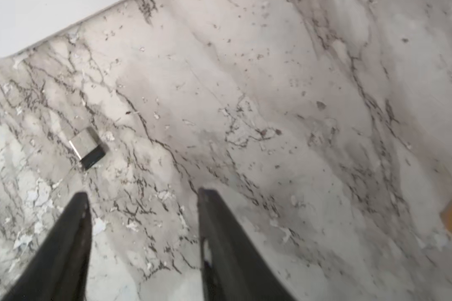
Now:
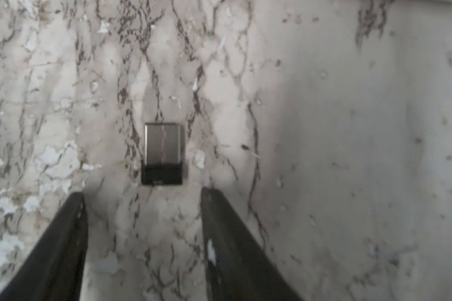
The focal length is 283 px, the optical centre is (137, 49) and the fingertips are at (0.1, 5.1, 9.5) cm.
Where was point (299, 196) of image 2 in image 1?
[171, 115]
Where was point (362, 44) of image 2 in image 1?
[151, 21]
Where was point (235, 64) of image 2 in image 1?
[96, 77]
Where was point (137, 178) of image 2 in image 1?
[84, 170]
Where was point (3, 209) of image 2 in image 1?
[25, 242]
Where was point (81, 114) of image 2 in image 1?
[35, 162]
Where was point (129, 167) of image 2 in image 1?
[76, 168]
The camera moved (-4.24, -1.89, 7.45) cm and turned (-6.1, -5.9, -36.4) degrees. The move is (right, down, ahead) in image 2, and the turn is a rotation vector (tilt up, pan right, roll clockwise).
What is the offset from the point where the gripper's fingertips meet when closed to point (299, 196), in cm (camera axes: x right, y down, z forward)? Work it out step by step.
Same point in image 1: (171, 115)
Lens distortion: small
With the camera's turn undone = (171, 115) rotated by (6.1, 5.9, 36.4) degrees = (162, 102)
Parallax in x = 162 - 299 = -137 px
Pixels from centre = 162 - 137 = 25 px
Depth = (focal length * move right - pixels from centre * move ahead) / parallax = (283 * (-4.24) - 25 * 7.45) / (-137) = (-1199.92 - 186.25) / (-137) = -1386.17 / (-137) = 10.1 cm
Right of the camera ~ 5.8 cm
Down from the camera ~ 4.9 cm
Offset = (right, down, depth) - fingertips = (5.8, 4.9, 10.1) - (0.1, 5.1, 9.5) = (5.7, -0.2, 0.6) cm
Between the fingers? no
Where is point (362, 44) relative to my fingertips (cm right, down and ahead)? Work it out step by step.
Same point in image 1: (151, 21)
Lens distortion: small
With the camera's turn undone = (151, 21) rotated by (6.1, 5.9, 36.4) degrees = (203, 15)
Parallax in x = 203 - 362 = -159 px
Pixels from centre = 203 - 137 = 66 px
Depth = (focal length * move right - pixels from centre * move ahead) / parallax = (283 * (-4.24) - 66 * 7.45) / (-159) = (-1199.92 - 491.7) / (-159) = -1691.62 / (-159) = 10.6 cm
Right of the camera = (x - centre x) * depth / focal length = (362 - 137) * 10.6 / 283 = 8.4 cm
Down from the camera = (y - centre y) * depth / focal length = (44 - 49) * 10.6 / 283 = -0.2 cm
Offset = (right, down, depth) - fingertips = (8.4, -0.2, 10.6) - (0.1, 5.1, 9.5) = (8.3, -5.3, 1.1) cm
Between the fingers? no
